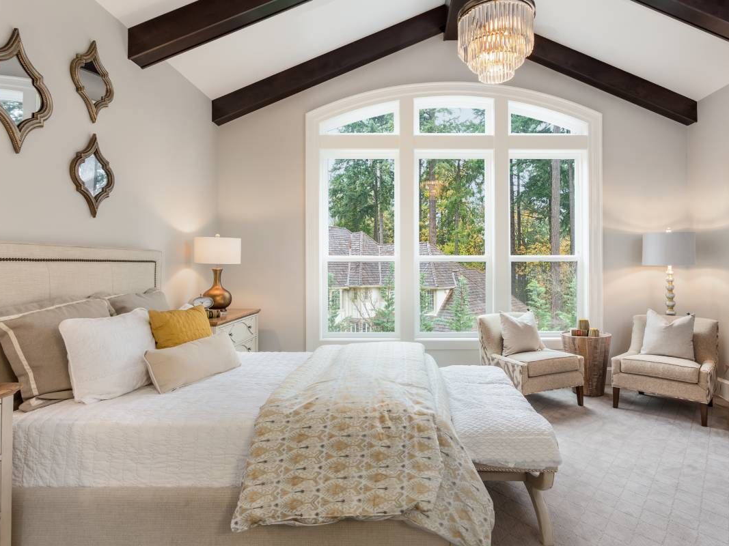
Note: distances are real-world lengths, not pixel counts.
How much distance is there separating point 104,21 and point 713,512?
168 inches

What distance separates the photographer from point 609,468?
2611 millimetres

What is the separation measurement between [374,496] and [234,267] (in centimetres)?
331

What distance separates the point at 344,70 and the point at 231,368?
10.1 feet

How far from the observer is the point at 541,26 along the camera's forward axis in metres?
3.97

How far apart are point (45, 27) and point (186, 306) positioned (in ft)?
5.97

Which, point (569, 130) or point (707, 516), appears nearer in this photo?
point (707, 516)

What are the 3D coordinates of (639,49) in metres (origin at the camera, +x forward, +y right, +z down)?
(3.78, 2.36, -1.92)

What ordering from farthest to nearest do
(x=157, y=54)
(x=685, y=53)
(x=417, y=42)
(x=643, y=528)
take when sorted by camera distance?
(x=417, y=42), (x=685, y=53), (x=157, y=54), (x=643, y=528)

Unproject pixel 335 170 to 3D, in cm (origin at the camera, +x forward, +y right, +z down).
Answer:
(455, -30, -106)

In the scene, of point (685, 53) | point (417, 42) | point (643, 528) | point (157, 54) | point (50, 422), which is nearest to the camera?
point (50, 422)

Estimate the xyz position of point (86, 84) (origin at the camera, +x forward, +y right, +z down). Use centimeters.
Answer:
(253, -158, -107)

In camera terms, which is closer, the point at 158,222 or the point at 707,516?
the point at 707,516

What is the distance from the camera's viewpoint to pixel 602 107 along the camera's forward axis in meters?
4.38

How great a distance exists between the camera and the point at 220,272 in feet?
12.4

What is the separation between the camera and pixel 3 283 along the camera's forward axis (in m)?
1.91

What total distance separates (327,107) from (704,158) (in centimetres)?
359

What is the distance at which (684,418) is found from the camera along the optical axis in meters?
3.45

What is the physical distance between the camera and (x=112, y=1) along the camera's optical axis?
264cm

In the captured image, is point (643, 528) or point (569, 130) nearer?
point (643, 528)

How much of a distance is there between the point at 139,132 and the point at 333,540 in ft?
9.21

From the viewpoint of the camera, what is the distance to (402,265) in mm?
4439

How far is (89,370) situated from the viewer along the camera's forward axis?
1.86m
